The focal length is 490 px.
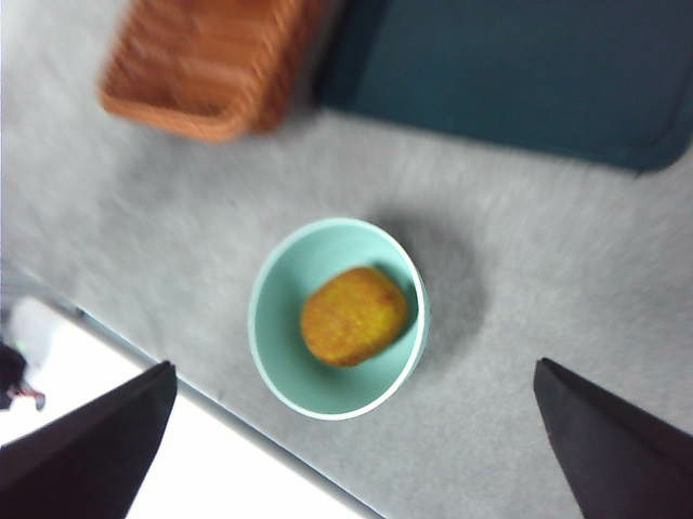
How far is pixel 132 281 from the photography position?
1.504ft

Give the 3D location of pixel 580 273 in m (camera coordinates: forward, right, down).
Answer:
(0.286, 0.132, 0.009)

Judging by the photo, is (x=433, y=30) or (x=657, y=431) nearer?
(x=657, y=431)

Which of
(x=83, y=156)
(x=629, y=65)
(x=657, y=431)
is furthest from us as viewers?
(x=83, y=156)

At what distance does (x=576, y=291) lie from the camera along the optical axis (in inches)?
11.23

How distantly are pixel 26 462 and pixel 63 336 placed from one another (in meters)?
0.480

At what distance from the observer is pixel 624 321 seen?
27.1cm

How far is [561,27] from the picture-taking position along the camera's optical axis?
0.317 m

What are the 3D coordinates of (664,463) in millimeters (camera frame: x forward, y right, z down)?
(77, 49, 33)

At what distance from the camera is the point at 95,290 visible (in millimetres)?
480

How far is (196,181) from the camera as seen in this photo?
44.5 cm

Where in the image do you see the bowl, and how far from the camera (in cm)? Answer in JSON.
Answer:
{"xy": [285, 323], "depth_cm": 33.6}

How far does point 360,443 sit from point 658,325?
194 mm

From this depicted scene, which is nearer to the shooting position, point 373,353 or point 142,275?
point 373,353

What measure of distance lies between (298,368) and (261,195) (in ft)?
0.516

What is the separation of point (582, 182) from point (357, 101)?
0.175 m

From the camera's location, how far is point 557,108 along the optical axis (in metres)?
0.308

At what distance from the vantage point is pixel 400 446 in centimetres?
31.6
